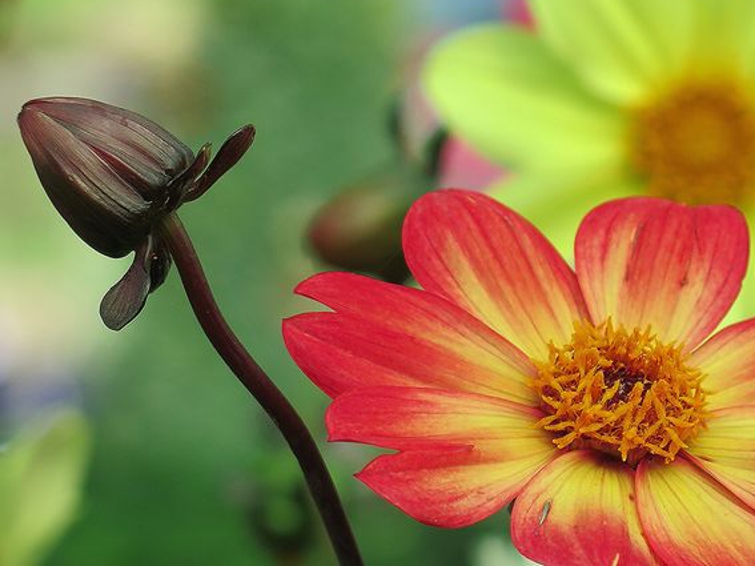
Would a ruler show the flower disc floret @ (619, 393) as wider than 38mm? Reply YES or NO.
NO
